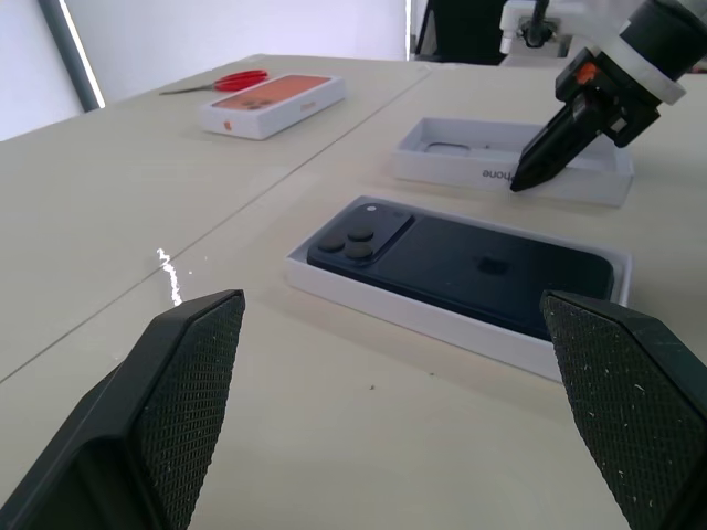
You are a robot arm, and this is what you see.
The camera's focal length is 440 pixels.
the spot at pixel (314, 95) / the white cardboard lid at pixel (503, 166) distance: 0.295 meters
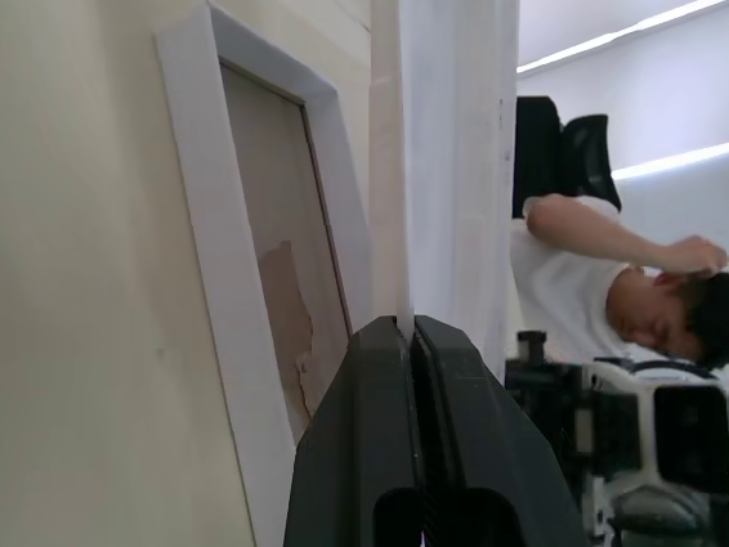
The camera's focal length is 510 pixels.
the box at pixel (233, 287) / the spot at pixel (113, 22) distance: 0.087 meters
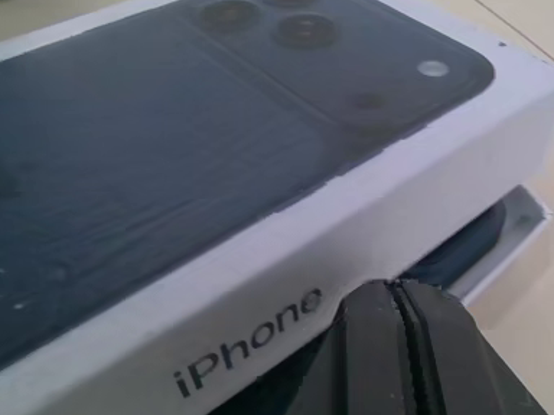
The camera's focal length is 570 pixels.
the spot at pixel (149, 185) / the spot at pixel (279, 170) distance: 0.022 meters
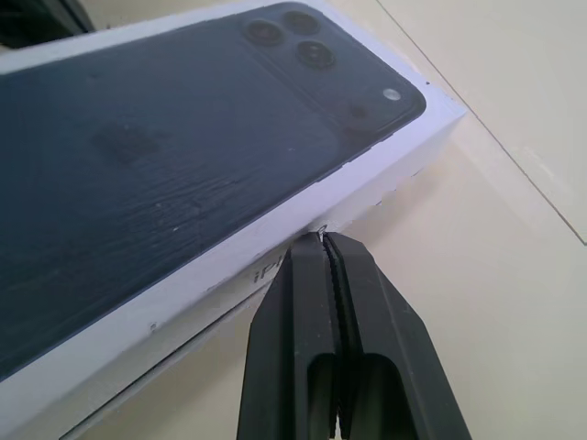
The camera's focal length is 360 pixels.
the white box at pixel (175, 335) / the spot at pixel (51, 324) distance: 0.025 meters
